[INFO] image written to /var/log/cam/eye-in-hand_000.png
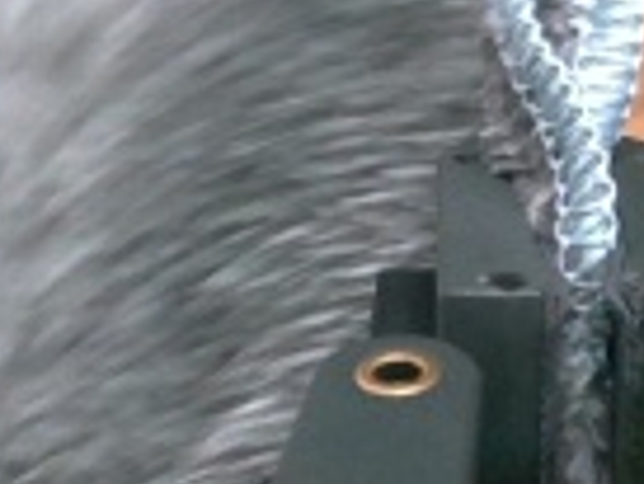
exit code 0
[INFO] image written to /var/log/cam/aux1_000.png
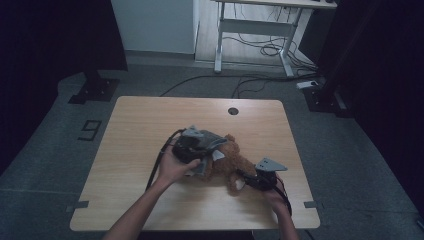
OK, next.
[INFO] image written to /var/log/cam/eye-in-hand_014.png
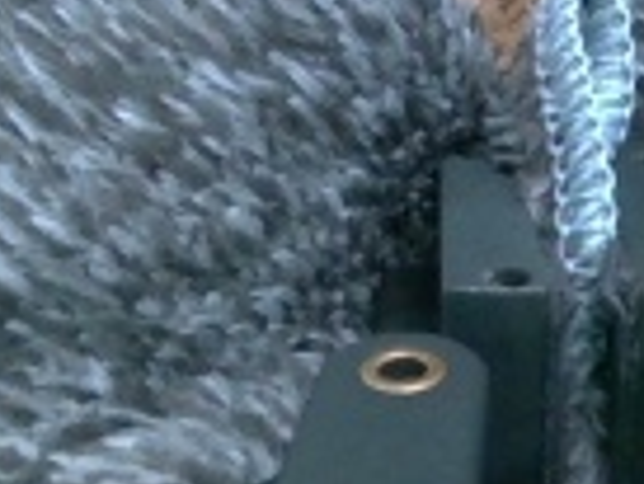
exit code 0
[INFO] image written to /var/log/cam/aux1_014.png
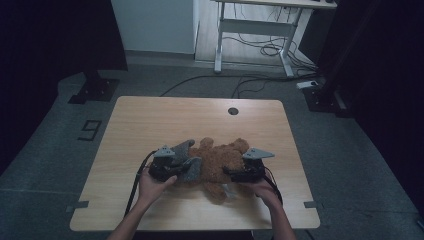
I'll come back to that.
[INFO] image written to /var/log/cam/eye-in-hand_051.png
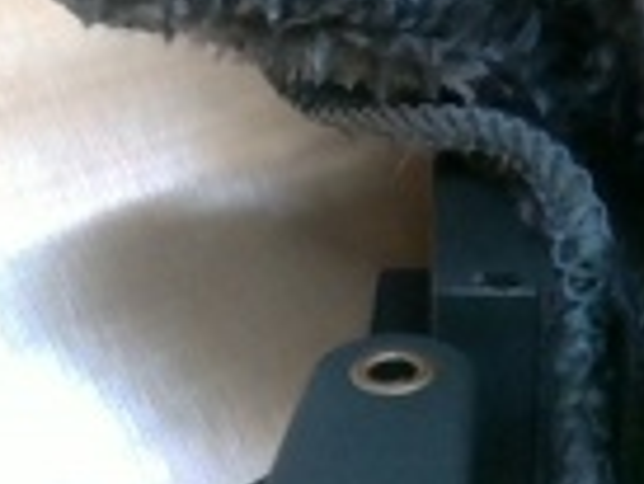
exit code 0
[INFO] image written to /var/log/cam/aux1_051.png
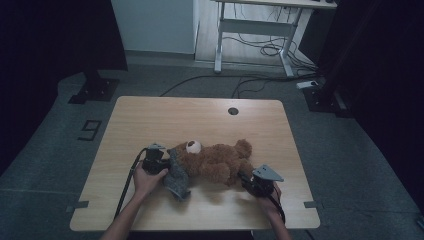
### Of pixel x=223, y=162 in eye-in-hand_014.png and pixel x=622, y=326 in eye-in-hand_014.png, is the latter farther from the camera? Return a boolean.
false

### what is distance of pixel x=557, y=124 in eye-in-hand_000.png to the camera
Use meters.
Approximately 0.102 m.

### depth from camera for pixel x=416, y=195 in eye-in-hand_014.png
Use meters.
Somewhere near 0.112 m.

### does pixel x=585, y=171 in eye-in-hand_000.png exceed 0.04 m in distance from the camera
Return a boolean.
true

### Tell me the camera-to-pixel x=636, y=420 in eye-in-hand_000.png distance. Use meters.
Close to 0.083 m.

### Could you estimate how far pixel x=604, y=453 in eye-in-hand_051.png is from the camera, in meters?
Its depth is about 0.087 m.

